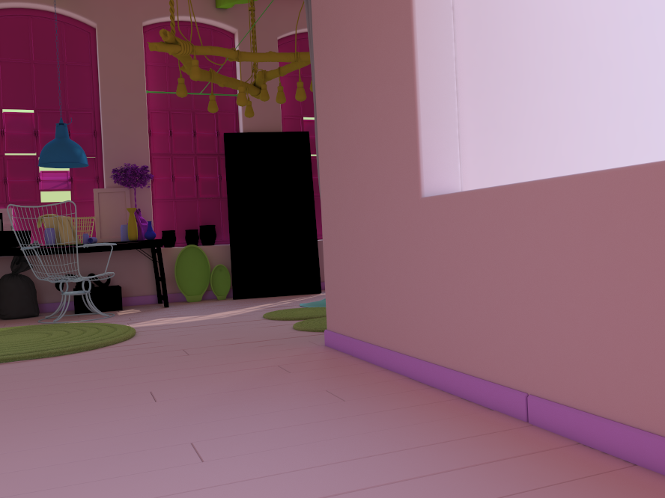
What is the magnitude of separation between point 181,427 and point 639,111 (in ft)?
10.2

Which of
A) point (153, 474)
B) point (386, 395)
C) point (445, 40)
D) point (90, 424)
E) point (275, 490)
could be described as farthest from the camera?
point (445, 40)

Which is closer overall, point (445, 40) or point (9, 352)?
point (445, 40)

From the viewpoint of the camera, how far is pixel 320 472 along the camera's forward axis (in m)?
2.14

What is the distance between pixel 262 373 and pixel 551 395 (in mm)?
1807

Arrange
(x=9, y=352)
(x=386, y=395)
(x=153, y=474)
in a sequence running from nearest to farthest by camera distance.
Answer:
(x=153, y=474)
(x=386, y=395)
(x=9, y=352)

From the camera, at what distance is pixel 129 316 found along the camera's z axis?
23.4 feet

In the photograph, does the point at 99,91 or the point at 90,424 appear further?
the point at 99,91

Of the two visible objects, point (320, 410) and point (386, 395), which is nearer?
point (320, 410)

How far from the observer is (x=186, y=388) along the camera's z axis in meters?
3.47

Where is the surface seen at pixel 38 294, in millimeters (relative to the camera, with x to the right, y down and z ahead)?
(-3516, 551, 8062)

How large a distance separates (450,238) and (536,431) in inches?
37.6

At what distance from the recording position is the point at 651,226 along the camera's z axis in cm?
196

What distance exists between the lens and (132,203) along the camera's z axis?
27.7 ft

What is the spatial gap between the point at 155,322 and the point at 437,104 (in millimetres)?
4168

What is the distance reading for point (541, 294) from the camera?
2442mm

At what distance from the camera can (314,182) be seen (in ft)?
31.4

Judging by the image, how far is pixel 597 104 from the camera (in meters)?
3.76

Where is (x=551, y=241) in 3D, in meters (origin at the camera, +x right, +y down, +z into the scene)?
(0.79, -0.03, 2.38)

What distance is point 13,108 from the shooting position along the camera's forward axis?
8154 mm

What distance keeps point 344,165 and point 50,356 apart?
2490mm

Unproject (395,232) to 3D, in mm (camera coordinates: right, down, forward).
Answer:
(338, -86, 3530)

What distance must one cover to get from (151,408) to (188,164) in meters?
6.20
